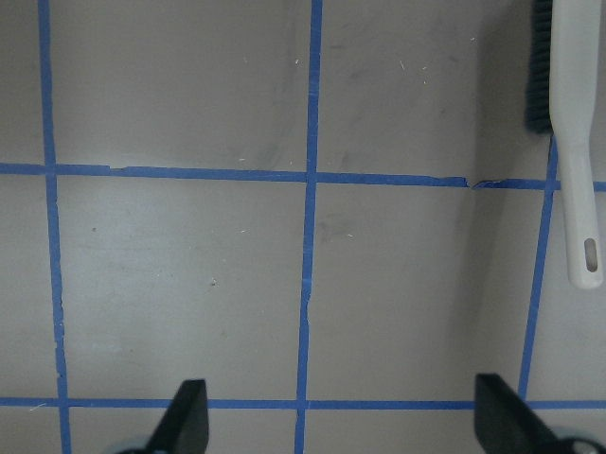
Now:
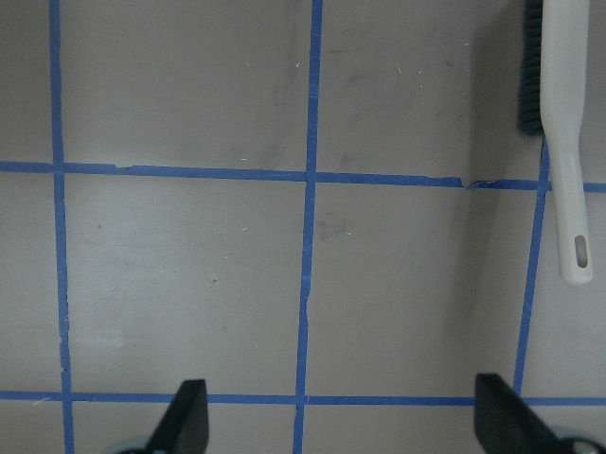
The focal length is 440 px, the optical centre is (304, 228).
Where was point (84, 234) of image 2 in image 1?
[78, 237]
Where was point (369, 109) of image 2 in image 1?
[371, 107]
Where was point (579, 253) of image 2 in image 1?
[588, 256]
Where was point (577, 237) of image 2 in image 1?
[586, 240]
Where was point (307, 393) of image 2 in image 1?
[308, 398]
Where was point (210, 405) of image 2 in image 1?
[210, 410]
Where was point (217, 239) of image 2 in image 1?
[215, 242]
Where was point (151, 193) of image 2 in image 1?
[147, 195]
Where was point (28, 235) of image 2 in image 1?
[21, 239]
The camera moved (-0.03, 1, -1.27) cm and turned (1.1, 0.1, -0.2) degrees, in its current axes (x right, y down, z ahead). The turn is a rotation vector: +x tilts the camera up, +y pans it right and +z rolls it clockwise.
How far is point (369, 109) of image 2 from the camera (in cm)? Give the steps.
Same point in image 1: (371, 107)
Lens distortion: small
Corrected for the turn = (371, 107) rotated by (-1.1, -0.1, 0.2) degrees = (370, 116)
Shift in y = 116 - 109 = 7 px, too small to triangulate
Depth ≈ 42.9 cm
